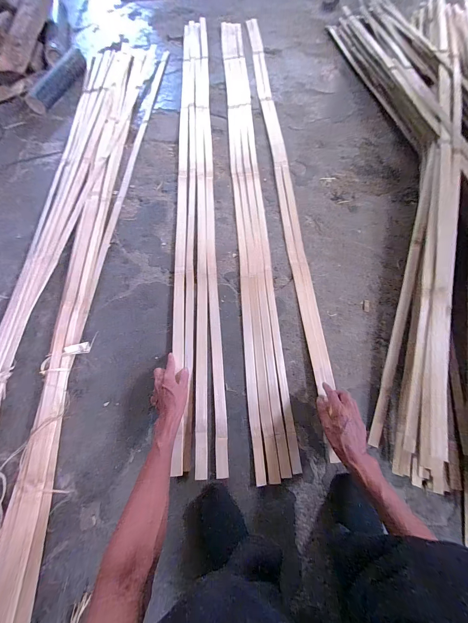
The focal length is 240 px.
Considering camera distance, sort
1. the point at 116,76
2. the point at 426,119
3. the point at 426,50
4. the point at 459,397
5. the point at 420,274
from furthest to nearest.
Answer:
the point at 116,76
the point at 426,50
the point at 426,119
the point at 420,274
the point at 459,397

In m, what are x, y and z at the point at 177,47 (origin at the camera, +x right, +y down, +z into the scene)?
(-0.272, -1.276, 1.160)

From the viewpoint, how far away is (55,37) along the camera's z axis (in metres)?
1.094

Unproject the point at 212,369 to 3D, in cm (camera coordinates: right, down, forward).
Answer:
(-5.3, 14.5, 60.1)

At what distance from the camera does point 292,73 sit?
105.6cm

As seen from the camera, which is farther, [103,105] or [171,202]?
[103,105]

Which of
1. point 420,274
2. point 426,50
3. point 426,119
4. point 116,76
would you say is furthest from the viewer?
point 116,76

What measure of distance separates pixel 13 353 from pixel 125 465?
0.415 metres

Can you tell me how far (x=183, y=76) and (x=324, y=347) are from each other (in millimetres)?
1323

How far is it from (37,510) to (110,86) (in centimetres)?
149.4

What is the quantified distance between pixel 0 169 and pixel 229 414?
120.5cm

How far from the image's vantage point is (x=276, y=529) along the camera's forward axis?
1.559 feet

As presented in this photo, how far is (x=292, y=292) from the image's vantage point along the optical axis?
0.677 metres

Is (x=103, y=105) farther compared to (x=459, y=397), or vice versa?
(x=103, y=105)

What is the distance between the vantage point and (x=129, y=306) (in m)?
0.674

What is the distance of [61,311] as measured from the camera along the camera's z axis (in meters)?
0.641

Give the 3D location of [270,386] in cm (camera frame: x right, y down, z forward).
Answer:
(8.8, 18.1, 58.0)

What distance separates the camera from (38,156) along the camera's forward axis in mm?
933

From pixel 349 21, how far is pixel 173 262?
1443 millimetres

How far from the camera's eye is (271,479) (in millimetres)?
511

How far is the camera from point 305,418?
1.814 feet

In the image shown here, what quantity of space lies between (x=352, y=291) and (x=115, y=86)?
4.274 feet

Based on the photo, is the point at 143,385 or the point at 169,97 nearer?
the point at 143,385
